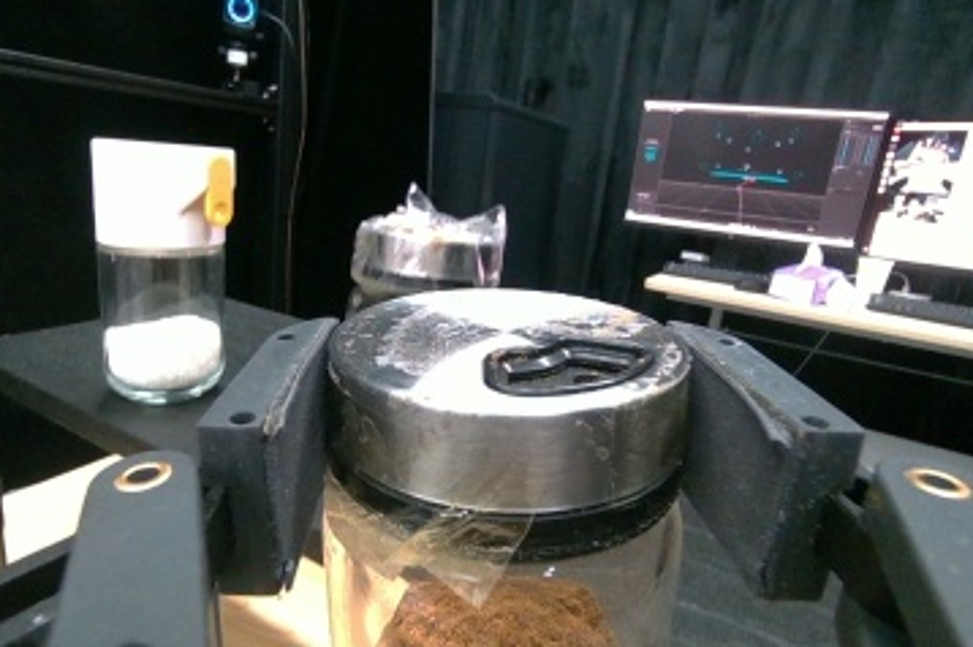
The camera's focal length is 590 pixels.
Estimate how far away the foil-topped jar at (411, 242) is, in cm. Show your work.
Actual span ≈ 5.5 cm
Edge pixels: (355, 252), (505, 226)
Span in pixels = √((505 - 355)² + (252 - 226)²) = 152 px
Distance from the camera = focal length · actual span / span in pixels = 590 · 5.5 / 152 = 21.3 cm
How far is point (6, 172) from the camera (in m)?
1.080
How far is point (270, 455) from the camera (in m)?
0.065
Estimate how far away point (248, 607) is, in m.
0.462
